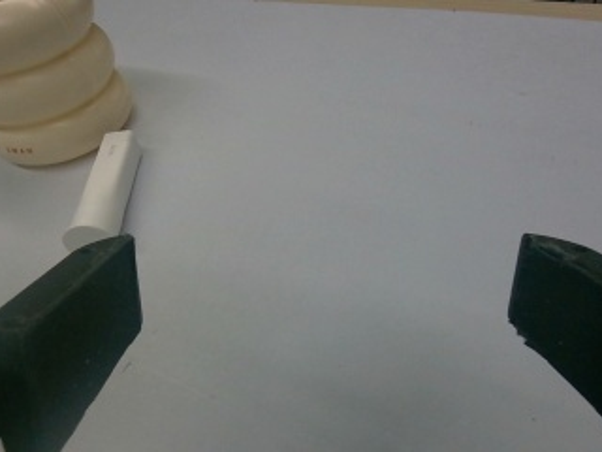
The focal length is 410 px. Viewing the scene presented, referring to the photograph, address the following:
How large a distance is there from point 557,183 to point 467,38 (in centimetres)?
17.2

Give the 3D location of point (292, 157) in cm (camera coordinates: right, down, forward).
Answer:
(-0.6, -4.3, 25.7)

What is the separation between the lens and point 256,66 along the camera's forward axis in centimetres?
33.6

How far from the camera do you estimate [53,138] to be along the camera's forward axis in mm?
248

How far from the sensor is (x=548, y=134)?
256mm

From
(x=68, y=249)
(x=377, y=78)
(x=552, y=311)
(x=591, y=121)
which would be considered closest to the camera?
(x=552, y=311)

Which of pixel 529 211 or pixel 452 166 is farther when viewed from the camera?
pixel 452 166

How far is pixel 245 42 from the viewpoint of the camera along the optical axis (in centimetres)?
36.7

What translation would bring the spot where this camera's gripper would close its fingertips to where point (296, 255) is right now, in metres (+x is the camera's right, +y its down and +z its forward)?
(-0.007, 0.007, 0.095)

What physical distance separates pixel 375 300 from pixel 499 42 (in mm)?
264

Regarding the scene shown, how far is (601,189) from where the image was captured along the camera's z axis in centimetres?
22.4

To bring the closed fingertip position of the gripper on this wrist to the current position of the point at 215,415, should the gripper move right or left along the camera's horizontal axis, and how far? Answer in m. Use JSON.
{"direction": "left", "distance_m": 0.038}

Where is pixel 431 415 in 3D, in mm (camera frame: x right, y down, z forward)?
(49, 72, 156)

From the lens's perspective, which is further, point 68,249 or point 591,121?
point 591,121

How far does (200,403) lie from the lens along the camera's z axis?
0.535ft

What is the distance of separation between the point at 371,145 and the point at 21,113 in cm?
21.0

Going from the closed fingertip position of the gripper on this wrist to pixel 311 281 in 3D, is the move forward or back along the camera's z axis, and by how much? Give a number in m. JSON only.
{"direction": "forward", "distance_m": 0.085}

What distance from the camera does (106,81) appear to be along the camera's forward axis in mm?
260

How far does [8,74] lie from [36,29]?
0.100 feet

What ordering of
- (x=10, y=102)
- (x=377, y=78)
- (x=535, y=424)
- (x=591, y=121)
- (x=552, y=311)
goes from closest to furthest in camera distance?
(x=552, y=311) < (x=535, y=424) < (x=10, y=102) < (x=591, y=121) < (x=377, y=78)

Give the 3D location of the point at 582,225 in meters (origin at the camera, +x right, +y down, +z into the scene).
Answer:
(0.141, 0.000, 0.209)

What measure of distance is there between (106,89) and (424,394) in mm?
256

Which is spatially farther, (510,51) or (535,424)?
(510,51)

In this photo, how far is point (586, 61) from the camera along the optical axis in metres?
0.305

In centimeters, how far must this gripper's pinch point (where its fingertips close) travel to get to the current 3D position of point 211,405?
9.1

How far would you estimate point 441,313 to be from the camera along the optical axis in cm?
18.3

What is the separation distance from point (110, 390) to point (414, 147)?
21.0 cm
